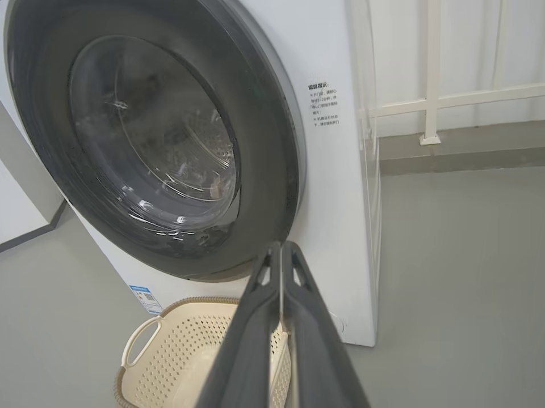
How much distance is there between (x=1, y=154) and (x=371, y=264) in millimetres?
1685

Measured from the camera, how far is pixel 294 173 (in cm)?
30.9

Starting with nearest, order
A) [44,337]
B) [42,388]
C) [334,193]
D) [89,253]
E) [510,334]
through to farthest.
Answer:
[334,193] < [510,334] < [42,388] < [44,337] < [89,253]

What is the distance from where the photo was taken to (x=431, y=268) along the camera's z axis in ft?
2.118

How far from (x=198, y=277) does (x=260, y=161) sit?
262mm

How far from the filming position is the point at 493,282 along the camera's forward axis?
0.573 m

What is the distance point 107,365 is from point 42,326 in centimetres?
35.8

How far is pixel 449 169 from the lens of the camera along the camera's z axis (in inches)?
38.20

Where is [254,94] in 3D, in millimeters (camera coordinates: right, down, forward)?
(-18, -109, 275)

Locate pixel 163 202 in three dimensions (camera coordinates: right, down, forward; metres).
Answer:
(-0.204, -0.003, 0.520)

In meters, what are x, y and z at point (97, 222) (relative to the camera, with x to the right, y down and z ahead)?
(-0.322, 0.035, 0.509)

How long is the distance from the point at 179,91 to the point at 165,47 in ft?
0.291

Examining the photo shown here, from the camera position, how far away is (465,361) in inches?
17.94

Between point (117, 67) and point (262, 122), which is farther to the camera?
point (117, 67)

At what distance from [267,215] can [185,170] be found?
21.0 cm

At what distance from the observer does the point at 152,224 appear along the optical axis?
0.490 metres

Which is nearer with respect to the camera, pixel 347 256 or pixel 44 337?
pixel 347 256

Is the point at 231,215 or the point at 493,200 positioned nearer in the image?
the point at 231,215

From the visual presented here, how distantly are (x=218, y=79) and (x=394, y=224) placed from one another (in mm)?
698

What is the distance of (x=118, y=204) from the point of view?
0.495 m

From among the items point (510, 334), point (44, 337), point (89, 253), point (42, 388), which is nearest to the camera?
point (510, 334)

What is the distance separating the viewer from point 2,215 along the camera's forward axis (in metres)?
1.307

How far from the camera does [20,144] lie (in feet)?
4.530
